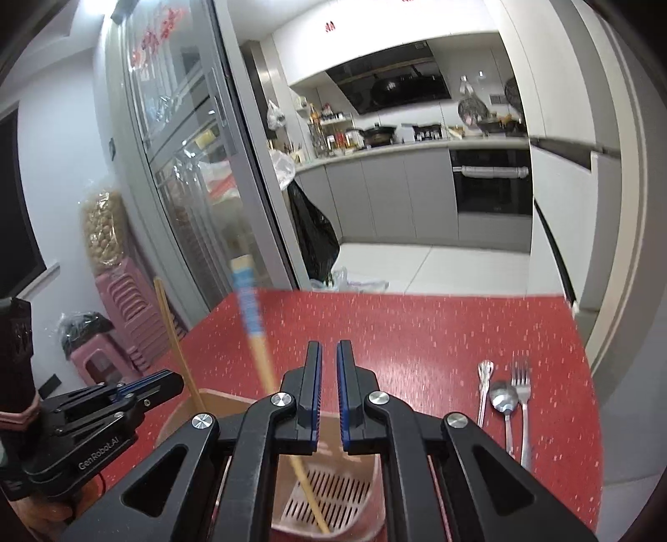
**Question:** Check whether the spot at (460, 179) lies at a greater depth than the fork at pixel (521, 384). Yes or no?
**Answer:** yes

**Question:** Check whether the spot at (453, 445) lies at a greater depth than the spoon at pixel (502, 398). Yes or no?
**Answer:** no

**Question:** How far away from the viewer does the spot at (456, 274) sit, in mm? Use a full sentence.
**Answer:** In camera coordinates, the spot at (456, 274) has a depth of 1440 millimetres.

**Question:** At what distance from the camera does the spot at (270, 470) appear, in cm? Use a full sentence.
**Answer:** The spot at (270, 470) is at a depth of 5.2 centimetres.

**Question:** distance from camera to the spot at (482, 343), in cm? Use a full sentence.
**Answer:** The spot at (482, 343) is at a depth of 30.1 centimetres.

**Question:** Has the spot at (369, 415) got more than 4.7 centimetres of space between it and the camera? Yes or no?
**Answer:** yes

